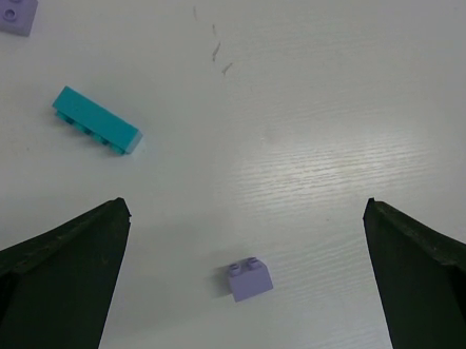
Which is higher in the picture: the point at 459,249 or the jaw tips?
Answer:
The jaw tips.
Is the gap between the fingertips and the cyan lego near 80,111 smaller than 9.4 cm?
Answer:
No.
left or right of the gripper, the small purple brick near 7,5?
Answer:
Left.
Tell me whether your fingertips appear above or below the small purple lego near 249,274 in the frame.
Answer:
Above.
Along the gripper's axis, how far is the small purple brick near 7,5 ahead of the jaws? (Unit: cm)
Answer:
22 cm.
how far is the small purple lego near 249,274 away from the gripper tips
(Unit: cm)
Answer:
19 cm.
